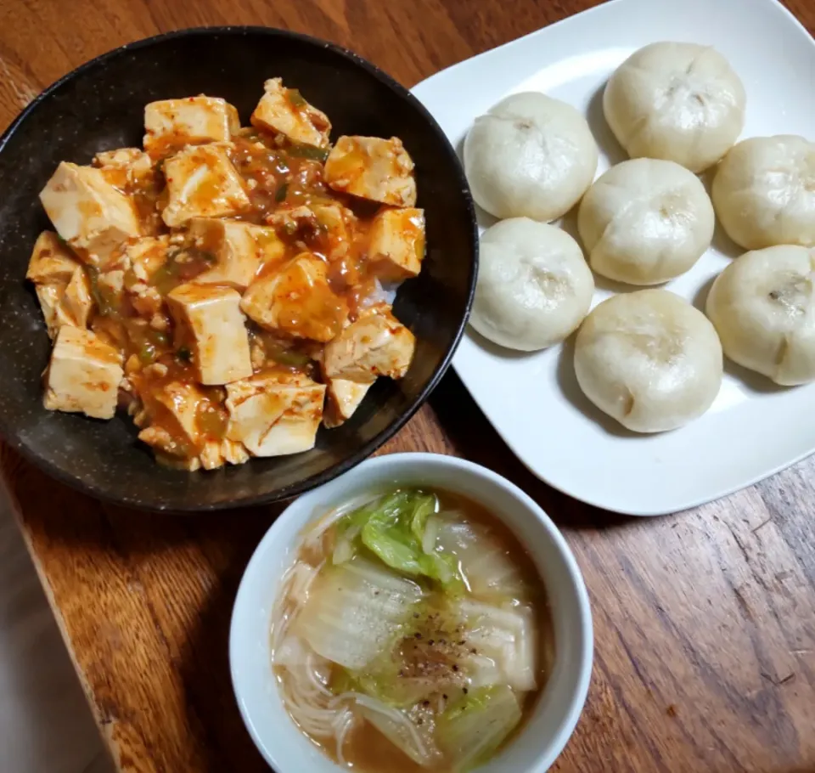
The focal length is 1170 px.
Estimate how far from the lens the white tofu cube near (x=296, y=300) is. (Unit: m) Estimated at 0.459m.
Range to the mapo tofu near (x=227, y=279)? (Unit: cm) Estimated at 45.9cm.
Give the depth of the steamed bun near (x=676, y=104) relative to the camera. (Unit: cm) 52.1cm or so.
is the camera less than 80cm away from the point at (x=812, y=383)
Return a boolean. True
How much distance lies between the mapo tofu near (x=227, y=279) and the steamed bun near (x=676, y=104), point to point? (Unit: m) Approximately 0.217m.
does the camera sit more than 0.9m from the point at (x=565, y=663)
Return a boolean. False
